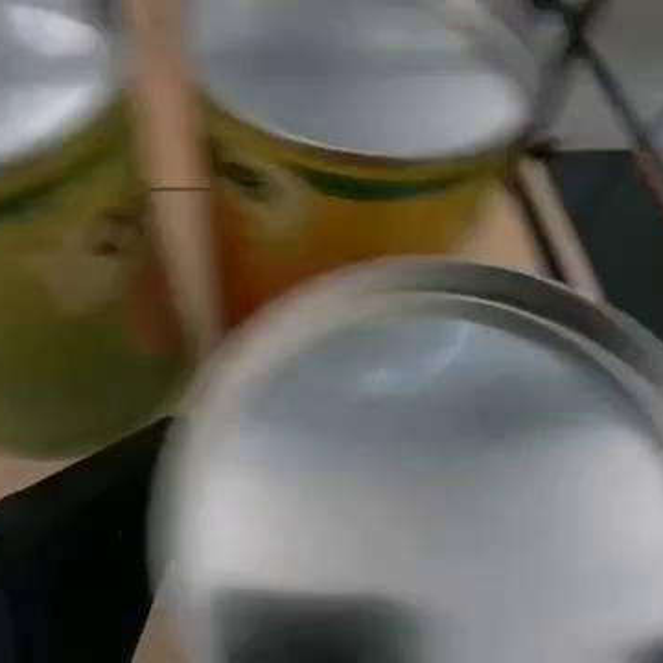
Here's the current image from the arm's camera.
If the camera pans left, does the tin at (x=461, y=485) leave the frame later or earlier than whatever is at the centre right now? earlier
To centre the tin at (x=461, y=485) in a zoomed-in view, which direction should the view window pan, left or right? right
